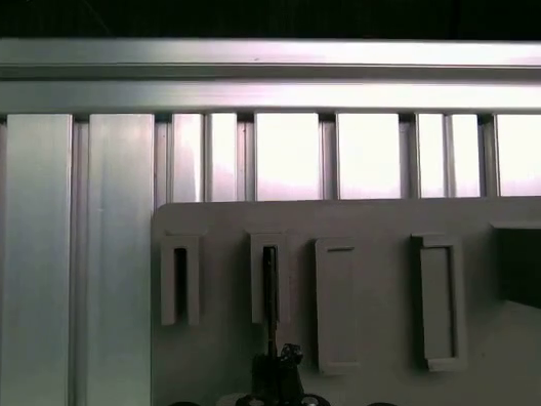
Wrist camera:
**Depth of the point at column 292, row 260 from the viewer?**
~7.4 inches

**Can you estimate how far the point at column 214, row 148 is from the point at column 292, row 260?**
~2.6 inches

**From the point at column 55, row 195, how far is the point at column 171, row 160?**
~2.3 inches

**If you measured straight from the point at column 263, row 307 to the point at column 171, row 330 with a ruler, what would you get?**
~1.8 inches

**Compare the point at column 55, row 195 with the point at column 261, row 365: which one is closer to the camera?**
the point at column 261, row 365

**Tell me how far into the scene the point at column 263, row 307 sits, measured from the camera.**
~6.8 inches

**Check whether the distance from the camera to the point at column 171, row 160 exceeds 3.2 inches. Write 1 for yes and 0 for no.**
1

